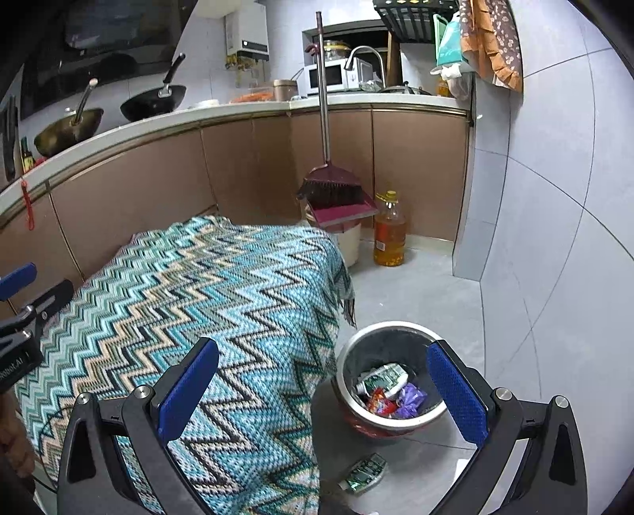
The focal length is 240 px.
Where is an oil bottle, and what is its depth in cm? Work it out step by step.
Pixel: (390, 229)
Opposite edges: (373, 228), (407, 228)
Apparent size = 407 − 373 = 34 px
Real size ≈ 15.7 cm
Distance from the camera = focal length × real size / apparent size = 240 × 15.7 / 34 = 110.8 cm
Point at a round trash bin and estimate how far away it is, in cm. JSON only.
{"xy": [349, 349], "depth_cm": 47.9}
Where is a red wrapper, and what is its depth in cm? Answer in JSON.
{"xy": [380, 403], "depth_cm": 46.9}
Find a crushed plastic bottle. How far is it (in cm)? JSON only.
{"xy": [382, 379], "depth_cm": 53.7}
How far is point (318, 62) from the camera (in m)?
0.70
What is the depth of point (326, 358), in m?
0.31
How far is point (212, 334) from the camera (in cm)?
26.6
